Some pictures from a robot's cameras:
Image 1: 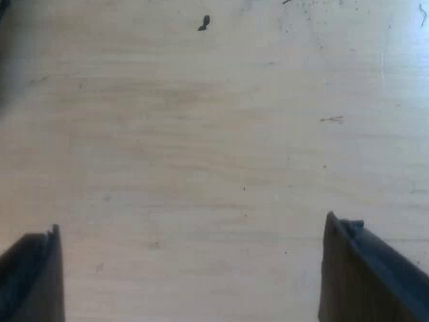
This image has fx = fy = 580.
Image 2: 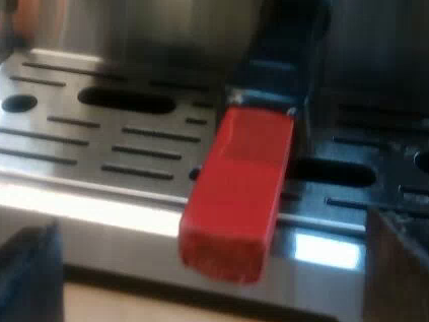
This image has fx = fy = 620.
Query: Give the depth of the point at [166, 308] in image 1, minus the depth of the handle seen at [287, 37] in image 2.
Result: 85 mm
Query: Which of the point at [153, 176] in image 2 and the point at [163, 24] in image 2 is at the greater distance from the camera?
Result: The point at [163, 24] in image 2
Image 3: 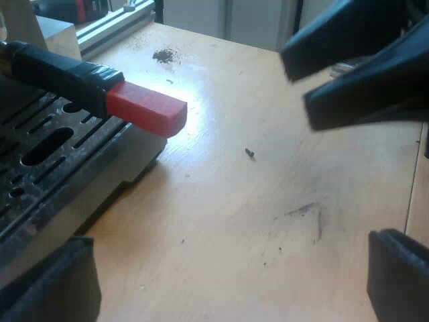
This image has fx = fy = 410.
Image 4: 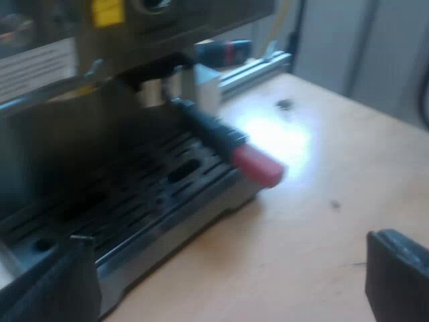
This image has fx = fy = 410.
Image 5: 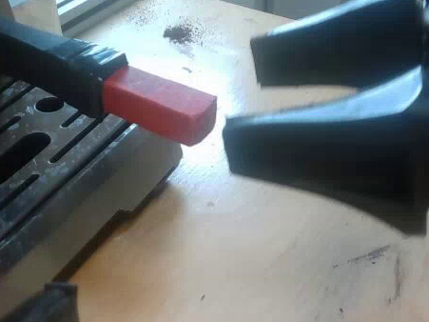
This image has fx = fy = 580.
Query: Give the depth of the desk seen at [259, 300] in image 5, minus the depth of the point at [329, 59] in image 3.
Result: 100 mm
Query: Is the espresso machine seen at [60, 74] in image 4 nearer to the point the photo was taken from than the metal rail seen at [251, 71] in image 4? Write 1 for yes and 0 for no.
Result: 1
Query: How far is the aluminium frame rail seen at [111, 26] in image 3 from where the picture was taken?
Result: About 625 mm
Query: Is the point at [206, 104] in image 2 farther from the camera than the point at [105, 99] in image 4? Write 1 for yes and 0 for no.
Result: 0
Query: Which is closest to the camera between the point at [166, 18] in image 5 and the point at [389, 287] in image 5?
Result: The point at [389, 287] in image 5
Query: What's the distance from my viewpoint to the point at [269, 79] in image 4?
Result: About 803 mm
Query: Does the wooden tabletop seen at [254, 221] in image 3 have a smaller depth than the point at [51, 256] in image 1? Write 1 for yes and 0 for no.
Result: 0
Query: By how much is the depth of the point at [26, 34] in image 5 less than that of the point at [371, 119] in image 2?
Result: 54 mm
